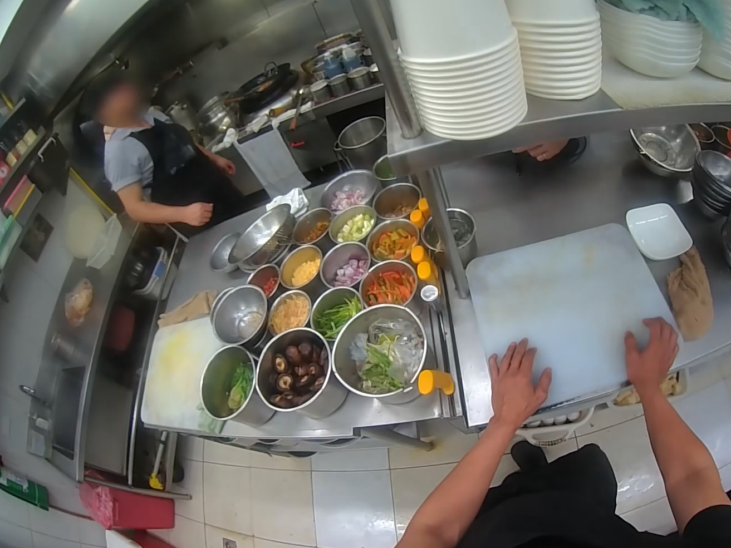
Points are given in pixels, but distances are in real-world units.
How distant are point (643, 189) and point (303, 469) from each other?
170.2 centimetres

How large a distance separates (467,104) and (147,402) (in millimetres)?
1123

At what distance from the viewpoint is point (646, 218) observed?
555mm

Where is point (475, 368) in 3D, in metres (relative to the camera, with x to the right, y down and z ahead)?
(0.206, 0.183, 0.614)

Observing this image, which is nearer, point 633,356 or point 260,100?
point 633,356

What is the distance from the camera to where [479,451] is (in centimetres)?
43.1

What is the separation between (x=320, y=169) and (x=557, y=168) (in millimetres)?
1336

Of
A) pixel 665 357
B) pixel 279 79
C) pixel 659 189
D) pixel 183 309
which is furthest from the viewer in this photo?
pixel 279 79

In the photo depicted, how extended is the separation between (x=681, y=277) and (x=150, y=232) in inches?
100.06

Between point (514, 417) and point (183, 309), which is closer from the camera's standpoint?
point (514, 417)

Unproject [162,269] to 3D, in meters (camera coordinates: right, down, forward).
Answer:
(-1.205, -0.025, 1.751)

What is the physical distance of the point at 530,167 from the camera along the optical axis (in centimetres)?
81.2

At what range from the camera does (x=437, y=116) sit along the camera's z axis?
361 mm

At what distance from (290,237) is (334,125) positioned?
990 millimetres

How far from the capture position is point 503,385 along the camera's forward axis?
0.52 m

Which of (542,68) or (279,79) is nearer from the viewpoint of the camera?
(542,68)

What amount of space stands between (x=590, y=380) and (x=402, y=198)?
640 millimetres

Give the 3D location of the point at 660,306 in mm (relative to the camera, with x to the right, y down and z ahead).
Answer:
(565, 67, 476)

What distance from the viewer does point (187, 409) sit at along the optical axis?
0.79m

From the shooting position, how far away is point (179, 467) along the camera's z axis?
1445 mm

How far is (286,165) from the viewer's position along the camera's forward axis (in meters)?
1.86

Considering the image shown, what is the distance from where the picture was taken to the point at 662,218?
53.4cm

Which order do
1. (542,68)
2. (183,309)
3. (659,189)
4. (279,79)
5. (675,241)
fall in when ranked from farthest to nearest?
(279,79) > (183,309) > (659,189) > (675,241) > (542,68)
